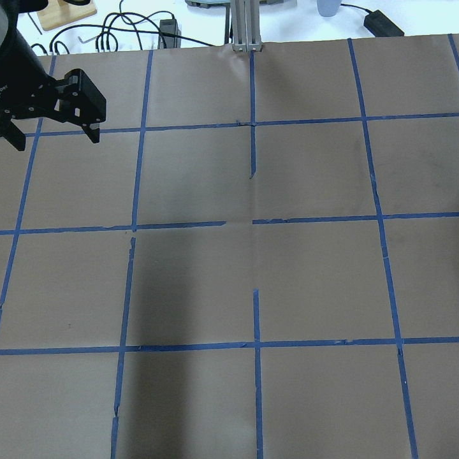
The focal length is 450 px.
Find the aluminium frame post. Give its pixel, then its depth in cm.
(245, 14), 97.1 cm
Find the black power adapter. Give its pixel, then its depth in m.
(378, 25), 1.155 m
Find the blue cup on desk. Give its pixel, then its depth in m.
(327, 8), 1.185 m
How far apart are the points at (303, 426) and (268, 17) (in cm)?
103.3
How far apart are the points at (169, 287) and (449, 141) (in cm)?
65.2
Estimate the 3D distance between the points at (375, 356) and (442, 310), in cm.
15.0
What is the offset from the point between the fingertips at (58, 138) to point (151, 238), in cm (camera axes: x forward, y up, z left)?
33.9, -12.9, -4.1
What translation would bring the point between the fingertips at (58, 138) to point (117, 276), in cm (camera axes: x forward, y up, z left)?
31.2, -20.1, 1.8
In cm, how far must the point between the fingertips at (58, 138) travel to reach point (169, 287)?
37.8
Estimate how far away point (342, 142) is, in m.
0.95
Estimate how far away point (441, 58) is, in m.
1.03
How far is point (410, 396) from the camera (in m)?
0.74
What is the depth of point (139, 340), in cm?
79.9
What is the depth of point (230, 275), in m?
0.84
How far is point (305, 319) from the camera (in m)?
0.80
